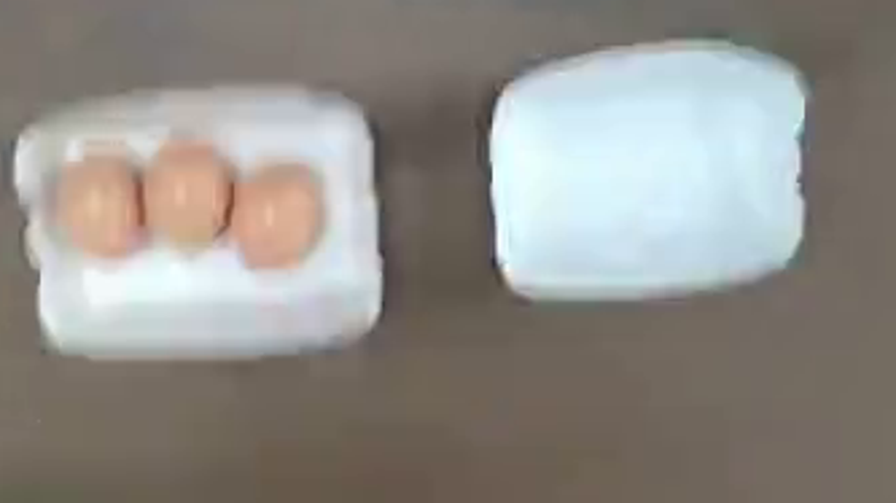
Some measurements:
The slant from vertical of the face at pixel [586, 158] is 84°.
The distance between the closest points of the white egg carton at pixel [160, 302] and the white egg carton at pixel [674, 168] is 5.5 cm.
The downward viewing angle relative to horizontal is 75°.
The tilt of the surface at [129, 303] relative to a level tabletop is 14°.
